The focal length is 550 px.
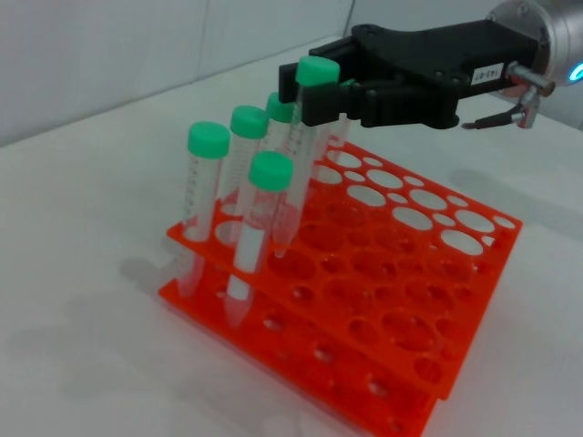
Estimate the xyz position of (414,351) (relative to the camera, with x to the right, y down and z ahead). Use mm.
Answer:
(64, 64, 274)

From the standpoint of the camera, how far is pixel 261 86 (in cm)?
65.3

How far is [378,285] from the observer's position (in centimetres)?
31.0

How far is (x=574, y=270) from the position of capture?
18.83 inches

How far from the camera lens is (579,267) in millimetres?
485

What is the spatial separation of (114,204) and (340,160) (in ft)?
0.60

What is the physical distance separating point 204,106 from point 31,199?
23.2cm

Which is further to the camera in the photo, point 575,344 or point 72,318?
point 575,344

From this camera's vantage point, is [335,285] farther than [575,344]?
No

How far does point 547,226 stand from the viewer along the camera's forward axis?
53.3cm

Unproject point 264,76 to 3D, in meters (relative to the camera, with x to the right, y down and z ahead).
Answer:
(-0.025, -0.177, 0.680)

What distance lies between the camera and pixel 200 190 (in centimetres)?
28.8

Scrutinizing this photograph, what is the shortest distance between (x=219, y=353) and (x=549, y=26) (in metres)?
0.27

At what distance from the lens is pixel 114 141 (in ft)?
1.56

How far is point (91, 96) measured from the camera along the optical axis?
49.6cm

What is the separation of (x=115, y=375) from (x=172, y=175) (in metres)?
0.20

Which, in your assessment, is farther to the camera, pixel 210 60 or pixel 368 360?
pixel 210 60

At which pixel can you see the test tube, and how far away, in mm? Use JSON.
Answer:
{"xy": [301, 155], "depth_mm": 300}
